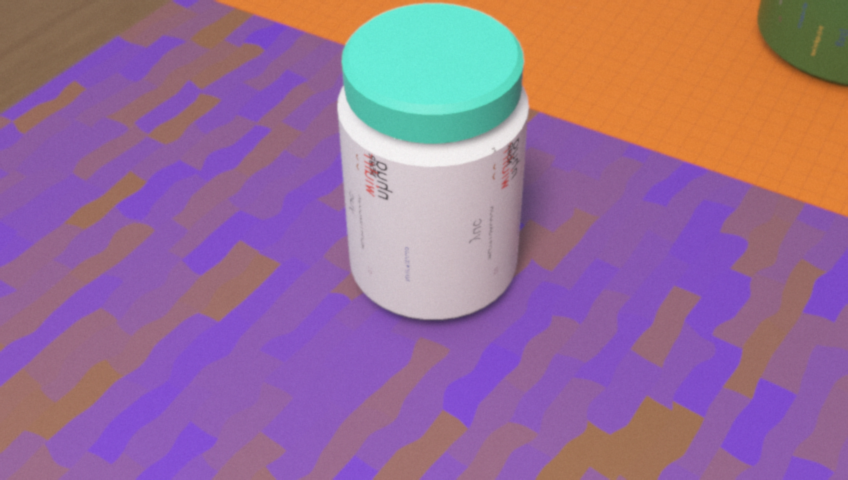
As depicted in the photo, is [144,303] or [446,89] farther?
[144,303]

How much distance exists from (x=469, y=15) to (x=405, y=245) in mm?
76

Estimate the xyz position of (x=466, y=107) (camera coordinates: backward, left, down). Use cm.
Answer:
(-33.0, -1.2, -3.9)

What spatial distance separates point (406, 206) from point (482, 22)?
0.063m

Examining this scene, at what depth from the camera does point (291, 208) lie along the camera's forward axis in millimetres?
438

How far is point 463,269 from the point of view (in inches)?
14.77

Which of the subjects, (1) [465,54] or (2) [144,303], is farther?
(2) [144,303]

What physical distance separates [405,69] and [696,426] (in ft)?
0.485

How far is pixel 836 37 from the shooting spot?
467mm

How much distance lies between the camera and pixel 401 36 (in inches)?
13.88

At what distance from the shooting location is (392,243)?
1.209ft

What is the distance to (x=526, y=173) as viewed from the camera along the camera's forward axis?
451 mm

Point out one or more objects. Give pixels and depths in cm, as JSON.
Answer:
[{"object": "jar", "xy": [433, 158], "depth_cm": 34.0}]

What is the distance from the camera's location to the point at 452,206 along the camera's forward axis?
0.353m

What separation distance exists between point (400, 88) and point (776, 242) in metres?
0.171

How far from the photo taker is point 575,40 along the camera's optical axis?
20.18 inches

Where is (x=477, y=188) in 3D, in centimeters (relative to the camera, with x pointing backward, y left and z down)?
(-35.1, -1.7, -1.6)

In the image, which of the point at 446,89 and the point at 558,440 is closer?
the point at 446,89
